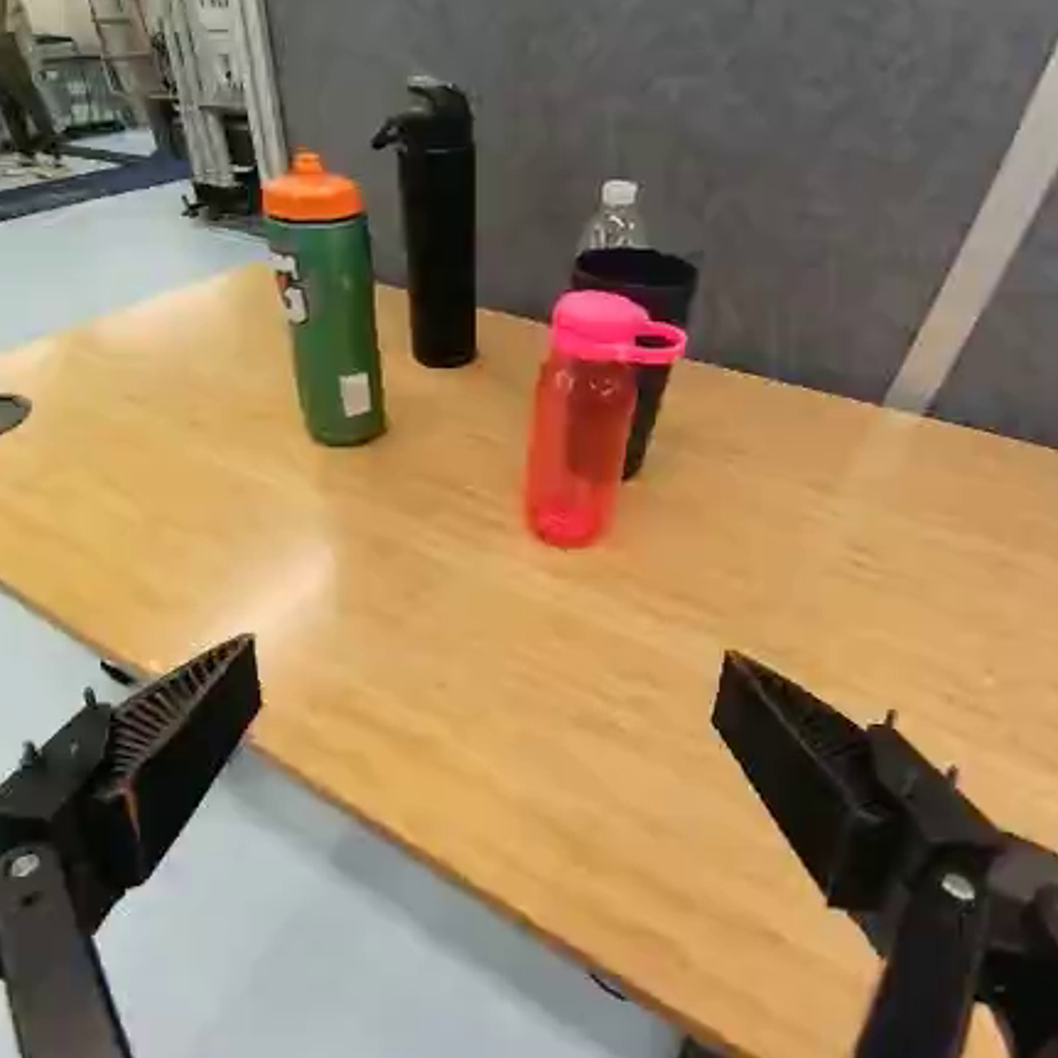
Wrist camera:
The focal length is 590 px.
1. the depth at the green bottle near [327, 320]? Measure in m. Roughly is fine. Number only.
0.45
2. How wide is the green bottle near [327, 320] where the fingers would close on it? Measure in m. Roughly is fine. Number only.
0.07
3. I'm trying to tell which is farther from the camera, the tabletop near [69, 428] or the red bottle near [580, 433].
tabletop
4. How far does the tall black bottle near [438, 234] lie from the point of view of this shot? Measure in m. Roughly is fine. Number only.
0.56
